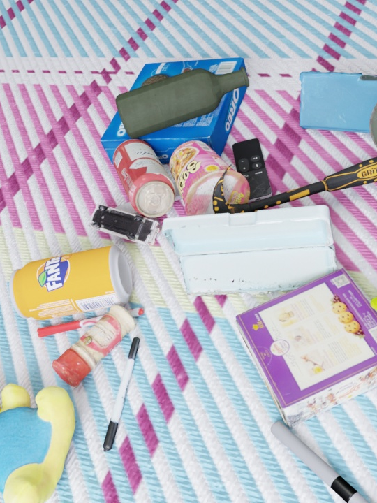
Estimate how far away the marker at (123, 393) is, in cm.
74.8
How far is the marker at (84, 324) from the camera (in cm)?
83.2
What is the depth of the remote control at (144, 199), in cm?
97.9
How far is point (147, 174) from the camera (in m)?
0.922
